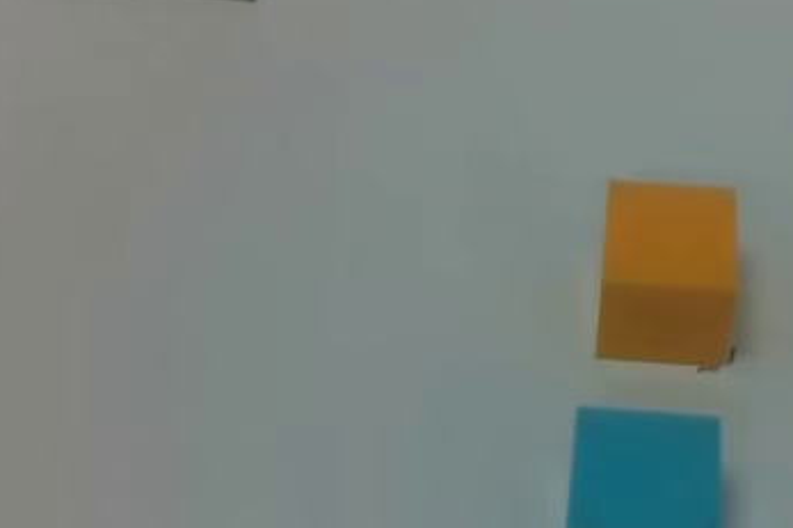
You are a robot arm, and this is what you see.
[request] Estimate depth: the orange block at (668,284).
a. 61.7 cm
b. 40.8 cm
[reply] b
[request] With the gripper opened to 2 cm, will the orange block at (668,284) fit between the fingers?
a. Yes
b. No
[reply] b
